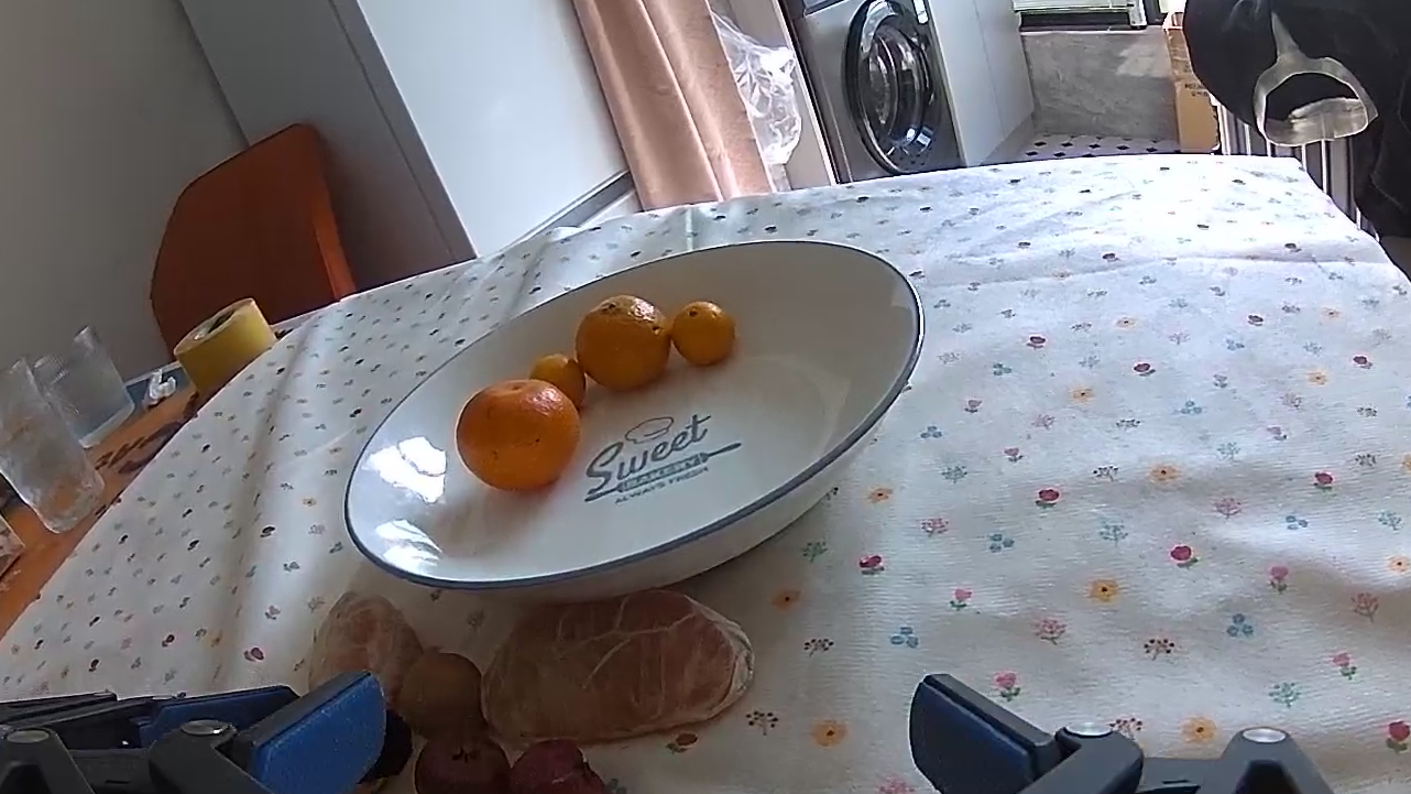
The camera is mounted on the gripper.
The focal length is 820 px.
Question: After mirroring the image left-to-right, would the large orange at (518, 426) sit to the left or right of the yellow tape roll?
Answer: left

Question: If the yellow tape roll were nudged slightly to the right from the camera's view, would the yellow tape roll and the large orange at (518, 426) end up further apart or closer together?
Answer: closer together

Question: If you ran a tape measure from the lens to each object, which of the yellow tape roll or the large orange at (518, 426) would give the smaller reading?
Answer: the large orange

